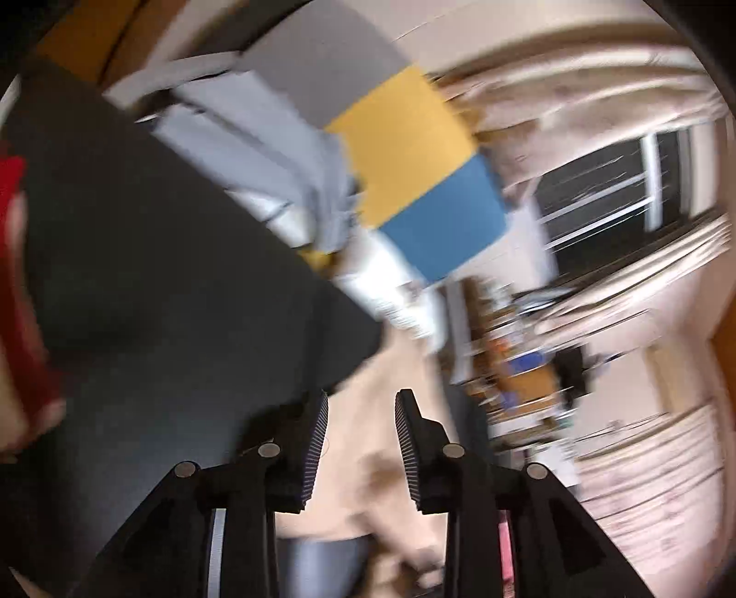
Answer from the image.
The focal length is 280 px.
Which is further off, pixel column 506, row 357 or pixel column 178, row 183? pixel column 506, row 357
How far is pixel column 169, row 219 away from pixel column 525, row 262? approximately 66.9 inches
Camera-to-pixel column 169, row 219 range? approximately 10.5 inches
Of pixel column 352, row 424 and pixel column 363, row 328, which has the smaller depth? pixel column 352, row 424
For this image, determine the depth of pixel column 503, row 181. approximately 35.1 inches
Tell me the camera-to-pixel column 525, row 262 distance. approximately 57.4 inches
